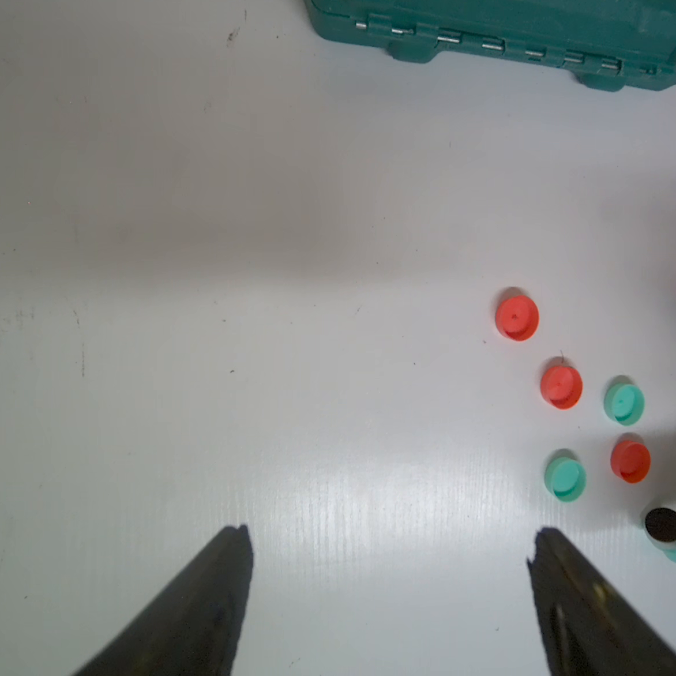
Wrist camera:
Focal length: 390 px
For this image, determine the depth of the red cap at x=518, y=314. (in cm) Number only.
24.3
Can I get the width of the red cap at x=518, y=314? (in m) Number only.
0.028
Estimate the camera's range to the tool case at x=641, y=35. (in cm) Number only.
20.3
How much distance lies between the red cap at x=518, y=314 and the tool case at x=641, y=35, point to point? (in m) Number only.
0.151
